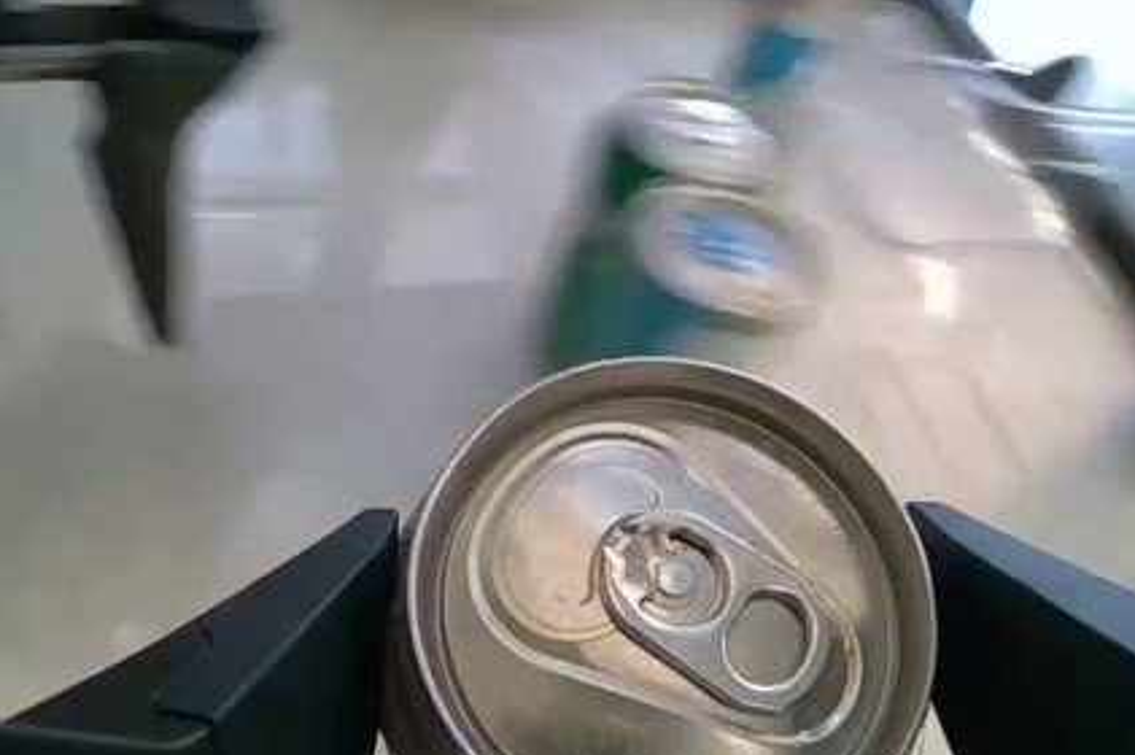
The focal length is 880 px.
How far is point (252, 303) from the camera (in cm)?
36.2
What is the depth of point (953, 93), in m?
0.601
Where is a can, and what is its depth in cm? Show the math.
Location: (661, 626)
Endpoints: (394, 618), (934, 618)
Apparent span = 934 - 394 = 540 px
Actual span ≈ 5.6 cm
Distance from the camera = focal length * actual span / apparent span = 880 * 5.6 / 540 = 9.1 cm
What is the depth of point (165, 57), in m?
0.230
